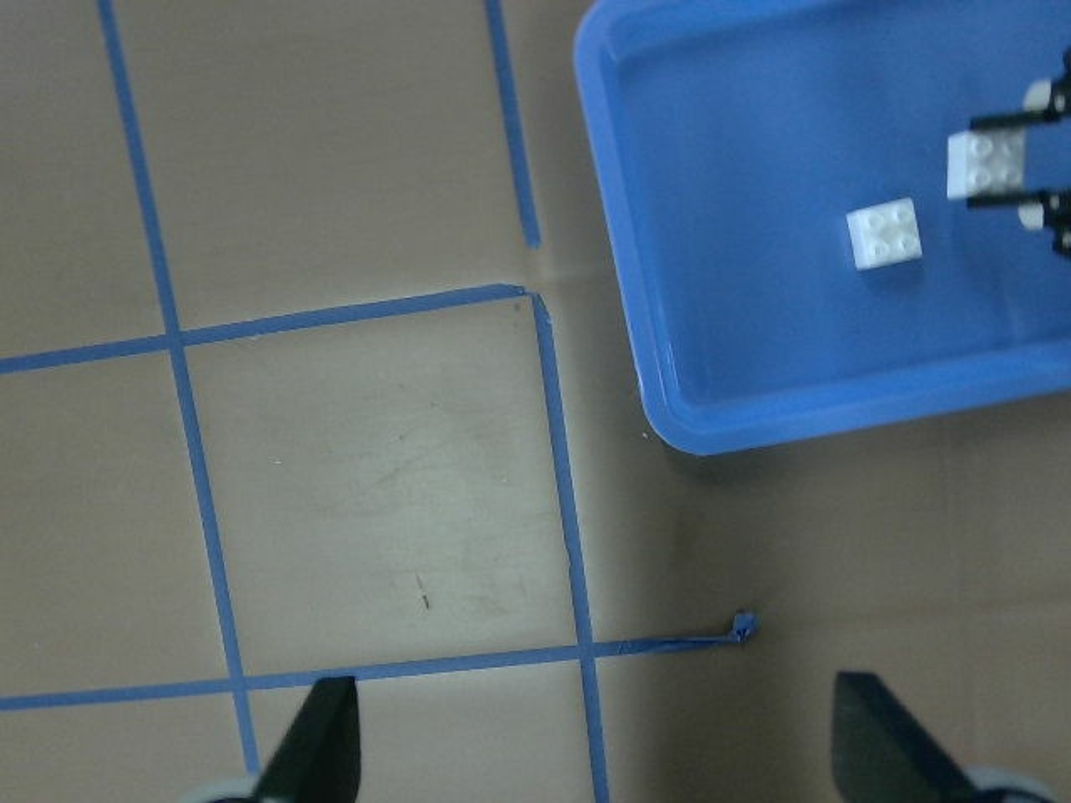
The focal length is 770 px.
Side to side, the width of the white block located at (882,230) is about 3.6 centimetres.
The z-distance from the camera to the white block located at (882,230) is 45.1 centimetres.
